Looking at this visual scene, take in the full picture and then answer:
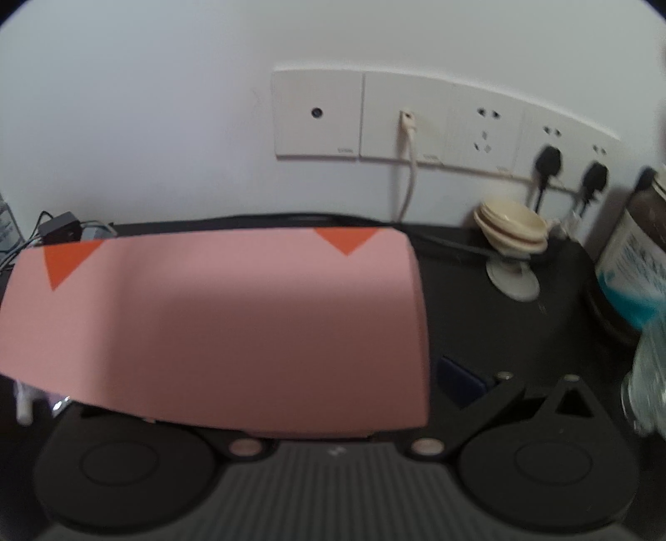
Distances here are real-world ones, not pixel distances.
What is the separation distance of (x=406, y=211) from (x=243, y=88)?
217 millimetres

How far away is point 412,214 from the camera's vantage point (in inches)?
13.01

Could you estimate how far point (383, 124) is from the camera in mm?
265

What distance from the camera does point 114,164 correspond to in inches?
11.49

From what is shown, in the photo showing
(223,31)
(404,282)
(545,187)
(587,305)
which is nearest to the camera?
(404,282)

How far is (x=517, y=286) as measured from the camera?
251 millimetres

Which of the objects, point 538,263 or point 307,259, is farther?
point 538,263

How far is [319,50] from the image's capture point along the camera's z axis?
22.3cm

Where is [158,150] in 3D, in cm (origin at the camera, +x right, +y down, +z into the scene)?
(-20.0, -15.1, 28.5)

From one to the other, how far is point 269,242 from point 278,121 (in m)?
0.24

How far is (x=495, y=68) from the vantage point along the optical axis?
8.50 inches

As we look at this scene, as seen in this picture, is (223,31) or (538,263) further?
(538,263)

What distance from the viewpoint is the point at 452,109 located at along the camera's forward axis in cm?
24.8

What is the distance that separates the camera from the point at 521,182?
292 mm

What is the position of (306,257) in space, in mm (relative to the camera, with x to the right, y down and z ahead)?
(-7, -7, 78)

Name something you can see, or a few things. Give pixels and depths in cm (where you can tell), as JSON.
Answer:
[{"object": "dark jar", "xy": [633, 258]}, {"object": "clear bottle", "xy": [649, 375]}, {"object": "wall socket strip", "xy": [437, 125], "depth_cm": 26.0}]

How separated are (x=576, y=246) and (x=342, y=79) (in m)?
0.35

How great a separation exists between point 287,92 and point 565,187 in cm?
33.2
